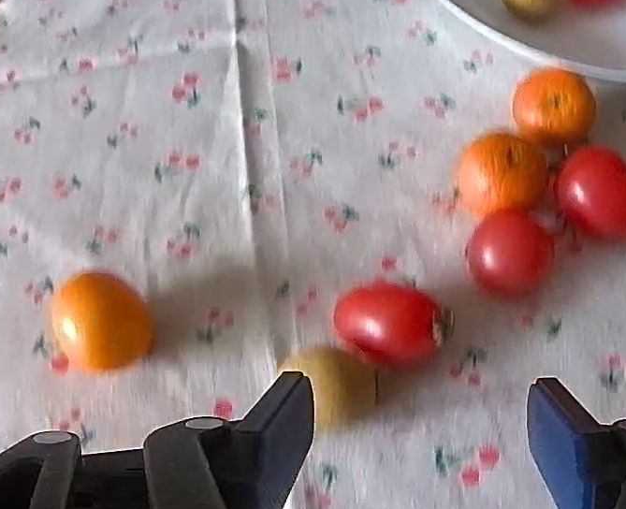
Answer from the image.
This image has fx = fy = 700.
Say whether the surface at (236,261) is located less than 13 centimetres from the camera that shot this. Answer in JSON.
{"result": false}
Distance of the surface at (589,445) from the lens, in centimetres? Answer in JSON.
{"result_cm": 10.0}
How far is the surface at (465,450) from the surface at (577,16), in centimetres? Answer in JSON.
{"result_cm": 20.7}
